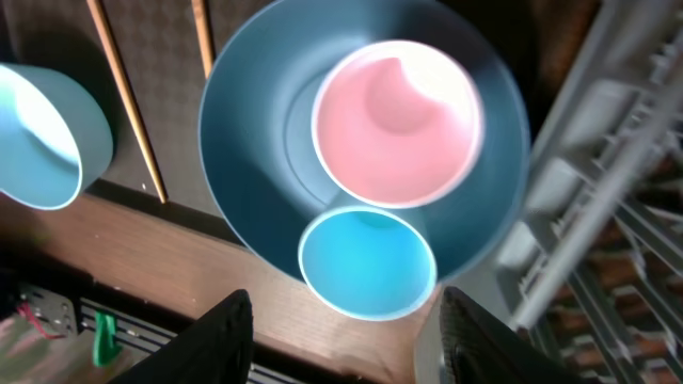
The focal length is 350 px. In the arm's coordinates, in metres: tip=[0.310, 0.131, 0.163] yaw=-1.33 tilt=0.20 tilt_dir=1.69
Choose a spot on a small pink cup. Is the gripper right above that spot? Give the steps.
Small pink cup: pixel (399, 113)
Spot straight below the gripper: (373, 193)
Error right in the image: about 0.008 m
Error up in the image: about 0.026 m
Image right, in the arm's axes = (cos(yaw), sin(yaw)) = (cos(-1.33), sin(-1.33)) = (0.238, -0.971)
Image up, in the arm's axes = (-sin(yaw), cos(yaw)) = (0.971, 0.238)
Move = error right * image right + error up * image up = 0.008 * (0.238, -0.971) + 0.026 * (0.971, 0.238) = (0.027, -0.002) m
Goal = tip + move = (0.310, 0.131) + (0.027, -0.002) = (0.337, 0.129) m
Distance to move = sqrt(0.027^2 + (-0.002)^2) = 0.027 m
Lined up (within 0.02 m)? 0.027 >= 0.02, so no
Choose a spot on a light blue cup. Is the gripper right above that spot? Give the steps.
Light blue cup: pixel (56, 132)
Spot straight below the gripper: (373, 193)
Error right in the image: about -0.296 m
Error up in the image: about -0.005 m, after correcting for the viewing angle (in raw pixels, the point is above the landing spot)
Image right, in the arm's axes = (cos(yaw), sin(yaw)) = (cos(-1.33), sin(-1.33)) = (0.238, -0.971)
Image up, in the arm's axes = (-sin(yaw), cos(yaw)) = (0.971, 0.238)
Move = error right * image right + error up * image up = -0.296 * (0.238, -0.971) + (-0.005) * (0.971, 0.238) = (-0.075, 0.286) m
Goal = tip + move = (0.310, 0.131) + (-0.075, 0.286) = (0.235, 0.417) m
Distance to move = sqrt((-0.075)^2 + 0.286^2) = 0.296 m
Lined up (within 0.02 m)? 0.296 >= 0.02, so no
